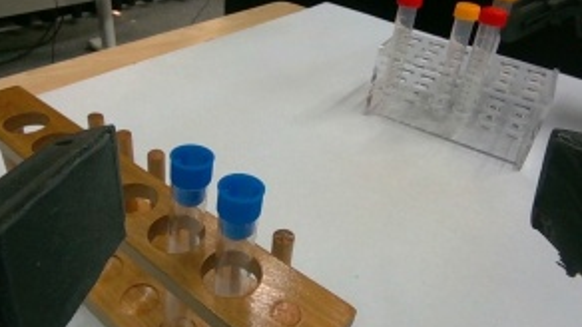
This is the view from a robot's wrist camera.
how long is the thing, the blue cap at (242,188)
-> 2.2 centimeters.
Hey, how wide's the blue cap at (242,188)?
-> 1.4 centimeters.
